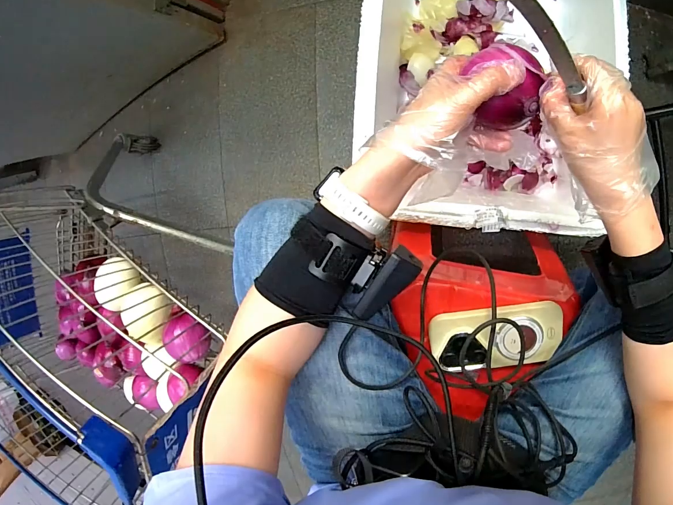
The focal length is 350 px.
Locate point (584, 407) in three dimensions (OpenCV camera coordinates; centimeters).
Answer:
(26.3, 16.9, 28.7)

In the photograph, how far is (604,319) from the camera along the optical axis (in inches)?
11.84

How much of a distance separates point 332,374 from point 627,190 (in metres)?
0.321

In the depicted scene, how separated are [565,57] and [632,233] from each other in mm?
141

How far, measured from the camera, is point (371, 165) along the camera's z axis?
25.4cm

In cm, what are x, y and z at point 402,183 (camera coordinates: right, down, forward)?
(5.0, -5.4, 26.8)

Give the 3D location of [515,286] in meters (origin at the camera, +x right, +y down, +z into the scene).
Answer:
(0.230, 0.043, 0.416)

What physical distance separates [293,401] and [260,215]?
20.4cm

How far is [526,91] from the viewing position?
0.222 meters

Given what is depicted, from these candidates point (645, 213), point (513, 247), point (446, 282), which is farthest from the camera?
point (513, 247)

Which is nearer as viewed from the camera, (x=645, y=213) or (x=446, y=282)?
(x=645, y=213)

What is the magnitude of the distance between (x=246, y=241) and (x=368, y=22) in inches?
16.06

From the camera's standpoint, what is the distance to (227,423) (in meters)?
0.234

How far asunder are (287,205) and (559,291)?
356 mm

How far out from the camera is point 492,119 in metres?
0.248

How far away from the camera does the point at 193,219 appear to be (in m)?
1.074

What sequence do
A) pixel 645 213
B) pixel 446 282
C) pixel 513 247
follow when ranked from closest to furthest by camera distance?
1. pixel 645 213
2. pixel 446 282
3. pixel 513 247

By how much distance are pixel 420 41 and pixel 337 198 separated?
64.7 centimetres

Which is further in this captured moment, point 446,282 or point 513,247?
point 513,247

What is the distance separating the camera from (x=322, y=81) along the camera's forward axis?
845 mm

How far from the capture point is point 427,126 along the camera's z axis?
0.772ft

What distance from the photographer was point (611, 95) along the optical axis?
16.4 centimetres
